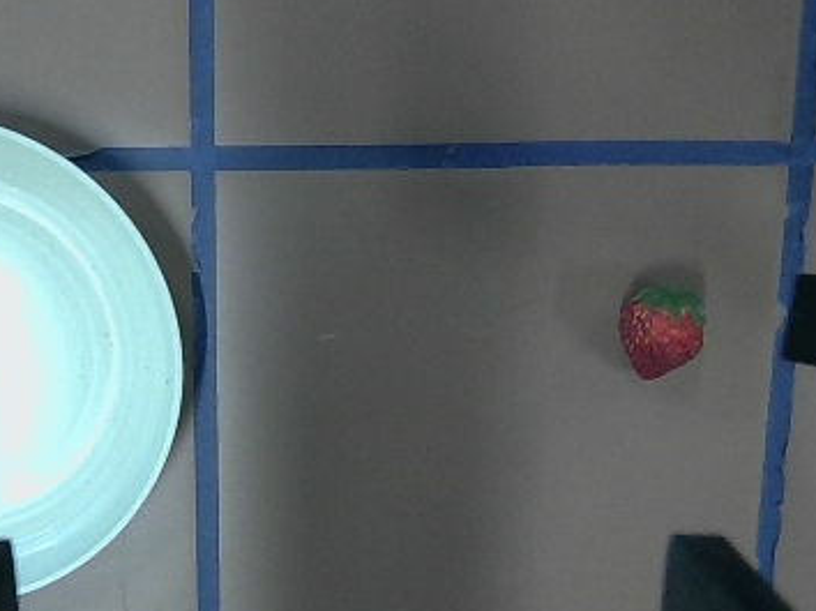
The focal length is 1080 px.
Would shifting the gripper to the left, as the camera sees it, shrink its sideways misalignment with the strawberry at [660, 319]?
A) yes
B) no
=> B)
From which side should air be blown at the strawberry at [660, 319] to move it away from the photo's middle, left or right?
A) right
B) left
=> B)
